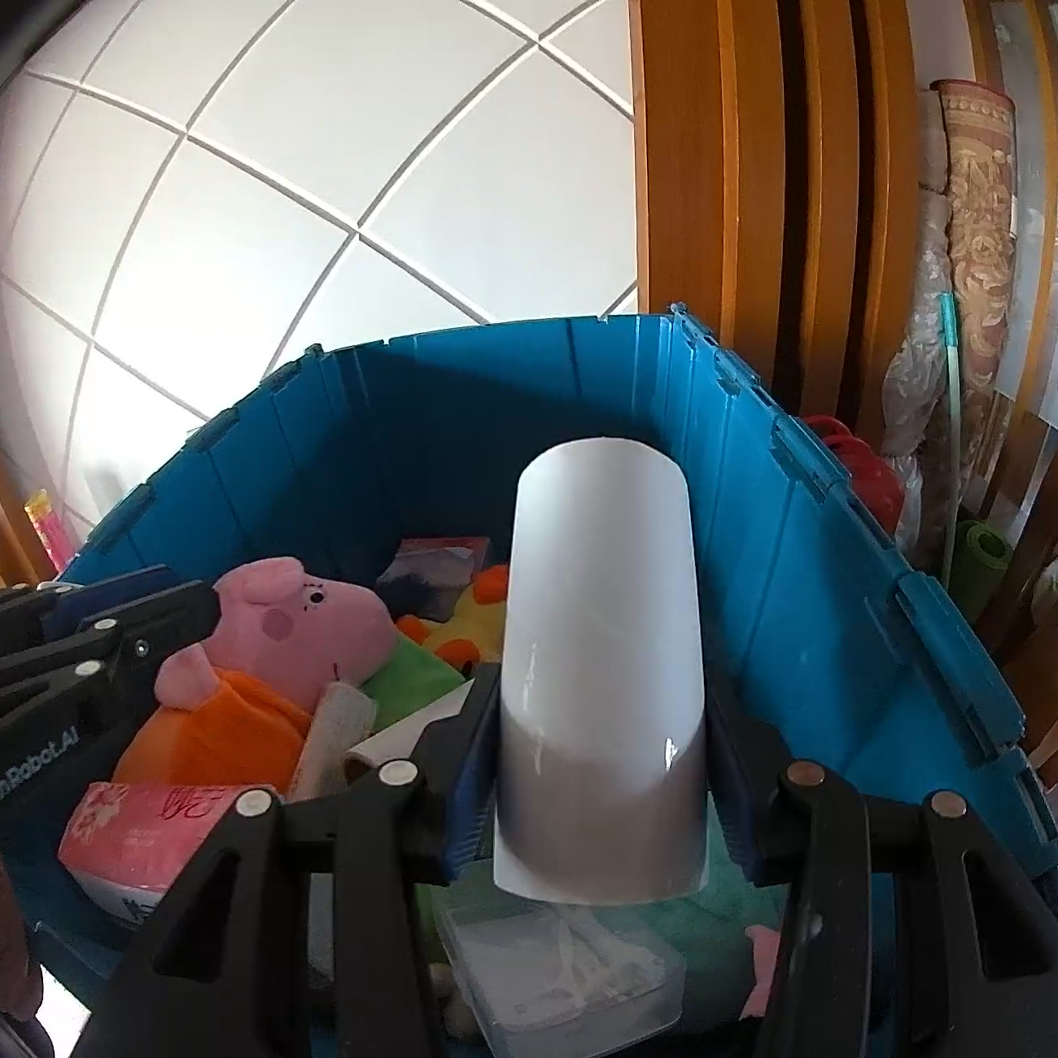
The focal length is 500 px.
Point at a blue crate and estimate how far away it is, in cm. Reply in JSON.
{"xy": [355, 449], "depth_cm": 50.9}
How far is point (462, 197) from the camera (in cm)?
60.4
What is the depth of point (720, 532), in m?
0.311
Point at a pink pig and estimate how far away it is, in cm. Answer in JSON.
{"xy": [292, 630], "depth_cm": 21.4}
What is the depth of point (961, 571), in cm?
95.1
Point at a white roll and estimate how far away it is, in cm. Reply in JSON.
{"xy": [604, 684], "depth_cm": 9.1}
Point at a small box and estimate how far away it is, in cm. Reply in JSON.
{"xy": [554, 978], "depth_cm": 12.2}
